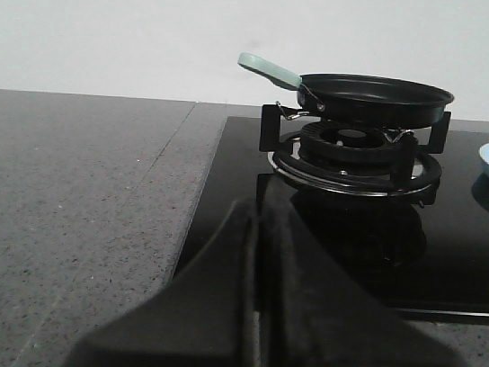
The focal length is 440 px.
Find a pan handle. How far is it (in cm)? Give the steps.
Position in the image: (282, 78)
Opposite edges: (239, 58), (300, 85)
Apparent size = sqrt((300 - 239)^2 + (85 - 58)^2) = 67 px
Real size ≈ 6.1 cm
Distance from the camera = focal length * real size / apparent size = 440 * 6.1 / 67 = 40.1 cm
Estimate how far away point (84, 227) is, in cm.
32.9
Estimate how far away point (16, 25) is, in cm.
70.0
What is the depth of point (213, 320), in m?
0.06
